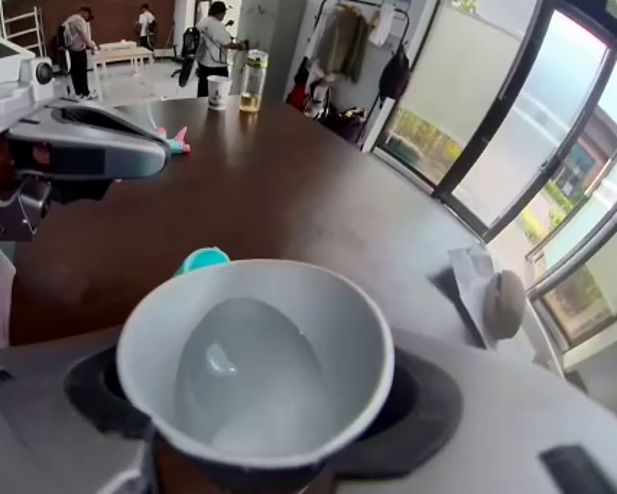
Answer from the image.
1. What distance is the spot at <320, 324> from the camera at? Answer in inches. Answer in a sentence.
The spot at <320, 324> has a depth from the camera of 4.0 inches.
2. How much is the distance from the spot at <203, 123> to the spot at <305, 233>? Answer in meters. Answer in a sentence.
The real-world distance between the spot at <203, 123> and the spot at <305, 233> is approximately 0.393 meters.
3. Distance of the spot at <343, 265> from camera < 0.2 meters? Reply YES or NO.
NO
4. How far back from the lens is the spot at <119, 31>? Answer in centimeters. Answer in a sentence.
The camera sees the spot at <119, 31> at a depth of 256.3 centimeters.
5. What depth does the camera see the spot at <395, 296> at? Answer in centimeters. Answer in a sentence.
The spot at <395, 296> sits 32.7 centimeters from the camera.
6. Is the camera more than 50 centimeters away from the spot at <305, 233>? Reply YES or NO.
NO
